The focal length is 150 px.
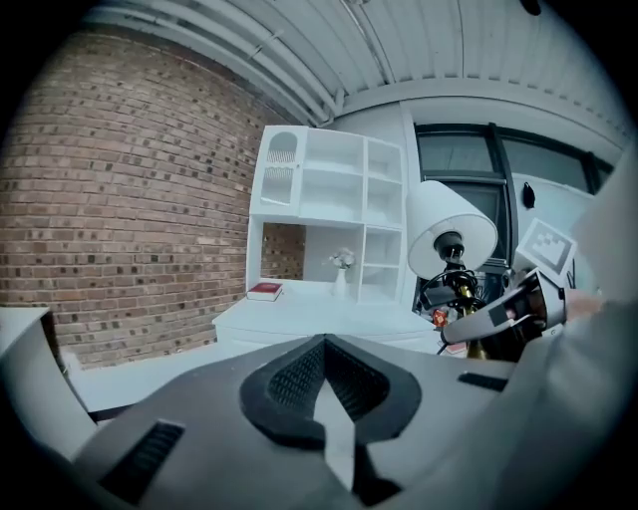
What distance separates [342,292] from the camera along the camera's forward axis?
1.016 metres

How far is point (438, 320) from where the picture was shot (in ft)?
3.785

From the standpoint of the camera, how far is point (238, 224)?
39.82 inches

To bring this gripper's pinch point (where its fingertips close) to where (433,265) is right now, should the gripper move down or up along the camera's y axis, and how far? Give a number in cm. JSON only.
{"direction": "up", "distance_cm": 3.8}

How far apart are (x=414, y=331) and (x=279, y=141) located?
1.316 meters

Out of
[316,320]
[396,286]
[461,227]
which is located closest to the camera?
[461,227]

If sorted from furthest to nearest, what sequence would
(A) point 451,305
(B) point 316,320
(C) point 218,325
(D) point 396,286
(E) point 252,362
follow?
(D) point 396,286 → (B) point 316,320 → (C) point 218,325 → (A) point 451,305 → (E) point 252,362

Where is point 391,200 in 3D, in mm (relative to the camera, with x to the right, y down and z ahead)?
(521, -430, 1040)

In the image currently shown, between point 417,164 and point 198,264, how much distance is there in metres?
1.780

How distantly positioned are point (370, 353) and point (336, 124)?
2.048 metres

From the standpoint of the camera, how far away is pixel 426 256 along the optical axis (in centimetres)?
23.5

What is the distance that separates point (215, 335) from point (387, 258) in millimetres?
1392

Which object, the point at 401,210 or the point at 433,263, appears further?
the point at 401,210

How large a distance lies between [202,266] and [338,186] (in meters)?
1.103

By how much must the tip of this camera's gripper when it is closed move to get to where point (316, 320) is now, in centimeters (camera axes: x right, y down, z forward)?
(-3.4, 23.4, 54.6)

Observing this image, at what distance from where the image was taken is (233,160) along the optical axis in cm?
89.3

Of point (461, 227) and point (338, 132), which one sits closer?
point (461, 227)

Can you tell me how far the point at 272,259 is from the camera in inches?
51.56

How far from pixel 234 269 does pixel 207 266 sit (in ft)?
0.656

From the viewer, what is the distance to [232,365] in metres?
0.060

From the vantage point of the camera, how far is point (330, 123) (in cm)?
132.9

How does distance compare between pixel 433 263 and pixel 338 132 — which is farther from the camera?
pixel 338 132

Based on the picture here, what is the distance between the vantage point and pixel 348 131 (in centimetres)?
131.0

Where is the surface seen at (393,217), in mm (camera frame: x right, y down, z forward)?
(514, -288, 1011)

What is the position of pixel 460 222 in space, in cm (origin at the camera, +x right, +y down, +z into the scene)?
(21.8, -5.5, 18.6)

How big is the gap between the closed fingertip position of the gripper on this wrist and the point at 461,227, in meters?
0.252

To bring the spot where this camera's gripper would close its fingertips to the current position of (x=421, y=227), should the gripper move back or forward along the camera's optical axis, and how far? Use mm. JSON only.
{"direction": "forward", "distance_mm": 87}
